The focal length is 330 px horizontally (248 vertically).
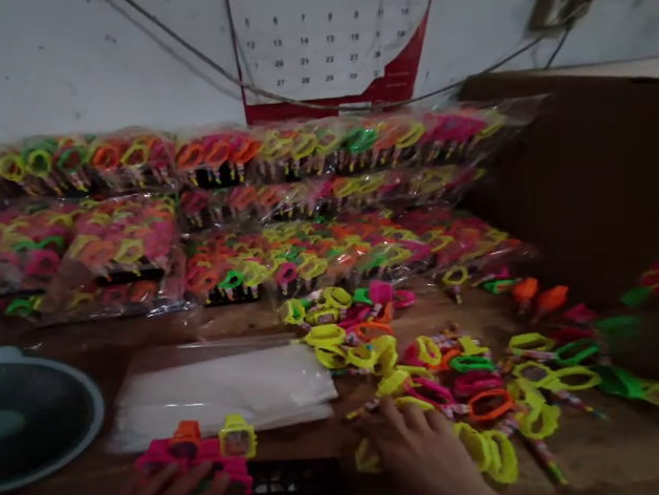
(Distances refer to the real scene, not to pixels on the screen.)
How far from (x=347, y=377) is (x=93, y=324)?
387mm

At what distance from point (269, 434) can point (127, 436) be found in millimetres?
178

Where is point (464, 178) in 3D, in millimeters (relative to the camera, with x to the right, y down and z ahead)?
(261, -173, 742)

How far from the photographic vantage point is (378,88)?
0.815 metres

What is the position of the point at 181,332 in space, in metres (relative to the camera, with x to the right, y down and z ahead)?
(-0.236, 0.178, 0.471)

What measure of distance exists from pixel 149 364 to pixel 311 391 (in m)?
0.262

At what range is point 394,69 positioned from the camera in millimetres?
799

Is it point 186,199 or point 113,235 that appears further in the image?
point 186,199

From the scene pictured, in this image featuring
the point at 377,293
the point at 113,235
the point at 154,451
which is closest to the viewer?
the point at 154,451

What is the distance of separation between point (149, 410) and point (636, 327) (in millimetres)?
715

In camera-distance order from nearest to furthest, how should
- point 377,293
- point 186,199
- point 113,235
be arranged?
point 113,235
point 377,293
point 186,199

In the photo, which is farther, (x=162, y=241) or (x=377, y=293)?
(x=377, y=293)

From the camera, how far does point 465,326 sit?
0.550 meters

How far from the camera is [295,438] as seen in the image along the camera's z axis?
341mm

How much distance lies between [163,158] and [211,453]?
592 millimetres

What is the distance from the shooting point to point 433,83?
839 mm

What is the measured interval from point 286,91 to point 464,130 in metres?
0.360

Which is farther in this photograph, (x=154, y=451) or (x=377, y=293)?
(x=377, y=293)

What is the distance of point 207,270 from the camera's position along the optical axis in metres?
0.552

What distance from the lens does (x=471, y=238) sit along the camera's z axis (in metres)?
0.636

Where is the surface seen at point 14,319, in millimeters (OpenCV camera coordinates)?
(-534, 157, 465)

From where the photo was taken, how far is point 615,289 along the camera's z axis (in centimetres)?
91.3

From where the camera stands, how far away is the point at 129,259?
460 mm
